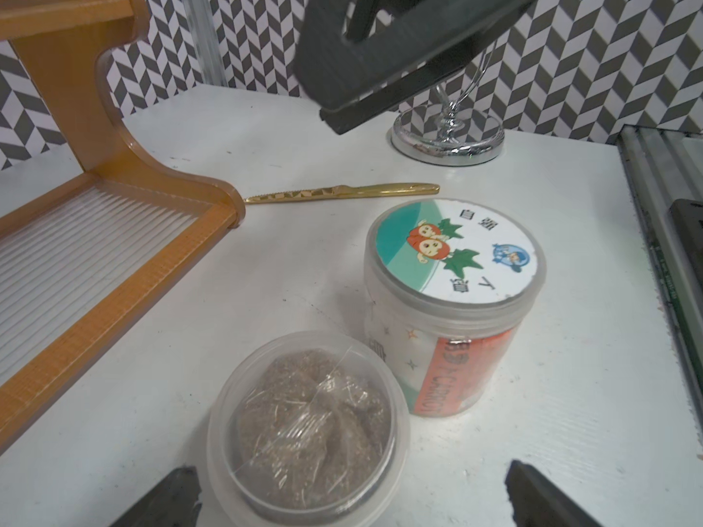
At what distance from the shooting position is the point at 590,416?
0.195 meters

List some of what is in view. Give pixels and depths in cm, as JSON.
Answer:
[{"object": "seed container", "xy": [308, 433], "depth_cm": 11.8}, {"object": "taller jar", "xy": [452, 299], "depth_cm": 14.0}]

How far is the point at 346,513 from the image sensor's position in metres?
0.105

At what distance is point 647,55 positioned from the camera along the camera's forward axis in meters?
0.445

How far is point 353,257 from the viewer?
28.6cm

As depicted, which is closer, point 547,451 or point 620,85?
point 547,451

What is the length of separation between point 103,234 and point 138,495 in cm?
23.8

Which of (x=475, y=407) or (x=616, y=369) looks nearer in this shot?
(x=475, y=407)

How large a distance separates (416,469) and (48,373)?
0.718 ft

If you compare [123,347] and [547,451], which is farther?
[123,347]

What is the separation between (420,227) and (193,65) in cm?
66.7

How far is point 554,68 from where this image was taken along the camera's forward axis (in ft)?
1.594

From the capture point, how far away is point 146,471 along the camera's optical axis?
15.9 cm

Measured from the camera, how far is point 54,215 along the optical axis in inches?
12.51

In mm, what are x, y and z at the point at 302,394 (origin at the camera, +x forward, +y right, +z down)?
(129, -20, 50)

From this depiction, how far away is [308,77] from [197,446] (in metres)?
0.178

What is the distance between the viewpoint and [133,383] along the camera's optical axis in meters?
0.193

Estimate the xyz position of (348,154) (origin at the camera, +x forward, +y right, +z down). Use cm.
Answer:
(42.9, -0.4, -13.0)
